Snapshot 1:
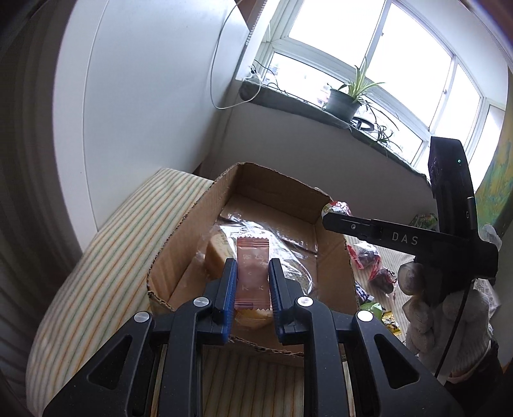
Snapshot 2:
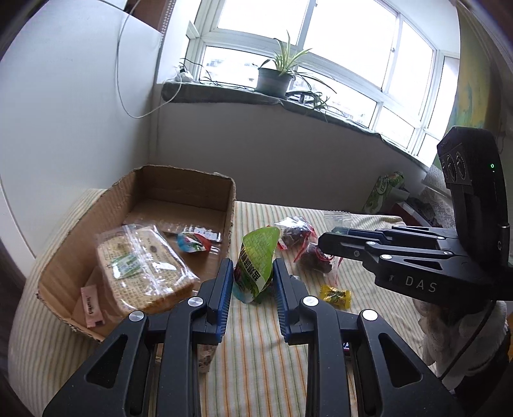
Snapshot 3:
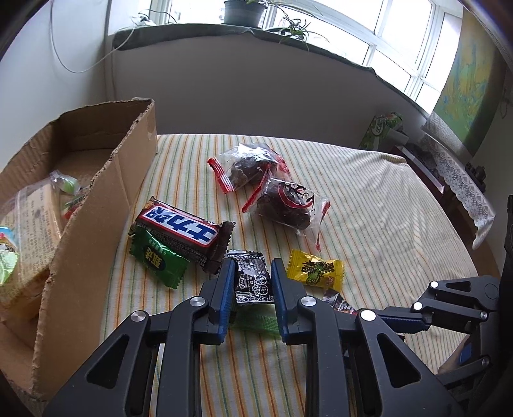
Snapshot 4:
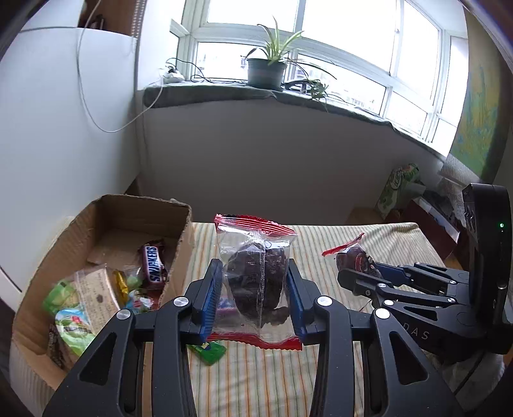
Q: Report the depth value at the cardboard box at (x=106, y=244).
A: The distance between the lens and the cardboard box at (x=106, y=244) is 23.7 cm.
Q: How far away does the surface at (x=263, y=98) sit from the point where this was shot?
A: The z-distance from the camera to the surface at (x=263, y=98) is 55.6 cm.
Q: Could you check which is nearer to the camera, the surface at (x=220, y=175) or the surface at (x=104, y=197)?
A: Between the surface at (x=220, y=175) and the surface at (x=104, y=197), the one closer to the camera is the surface at (x=104, y=197).
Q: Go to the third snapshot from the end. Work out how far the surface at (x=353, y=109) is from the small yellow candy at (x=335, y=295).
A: The actual distance between the surface at (x=353, y=109) and the small yellow candy at (x=335, y=295) is close to 175.2 cm.
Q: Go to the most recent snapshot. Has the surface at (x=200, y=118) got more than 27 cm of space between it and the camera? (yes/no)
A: Yes.
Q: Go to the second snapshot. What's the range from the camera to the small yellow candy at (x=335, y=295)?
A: From where the picture was taken, the small yellow candy at (x=335, y=295) is about 23.1 cm away.
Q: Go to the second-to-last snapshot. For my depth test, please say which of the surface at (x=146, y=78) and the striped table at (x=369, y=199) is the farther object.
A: Checking the surface at (x=146, y=78) against the striped table at (x=369, y=199), the farther from the camera turns out to be the surface at (x=146, y=78).
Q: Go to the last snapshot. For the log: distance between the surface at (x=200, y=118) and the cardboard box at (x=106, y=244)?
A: Taking depth into account, the surface at (x=200, y=118) and the cardboard box at (x=106, y=244) are 50.3 cm apart.
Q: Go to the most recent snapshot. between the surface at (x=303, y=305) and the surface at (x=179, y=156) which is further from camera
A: Of the surface at (x=303, y=305) and the surface at (x=179, y=156), the one sitting further away is the surface at (x=179, y=156).
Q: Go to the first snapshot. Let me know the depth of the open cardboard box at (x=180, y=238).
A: The open cardboard box at (x=180, y=238) lies at roughly 16.2 cm from the camera.
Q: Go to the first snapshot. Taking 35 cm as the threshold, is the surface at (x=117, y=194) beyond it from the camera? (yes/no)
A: No.
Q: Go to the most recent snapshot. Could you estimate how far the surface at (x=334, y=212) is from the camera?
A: The distance from the camera to the surface at (x=334, y=212) is 90.7 cm.
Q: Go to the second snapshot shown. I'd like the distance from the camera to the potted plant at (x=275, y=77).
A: Relative to the camera, the potted plant at (x=275, y=77) sits at a depth of 63.1 cm.
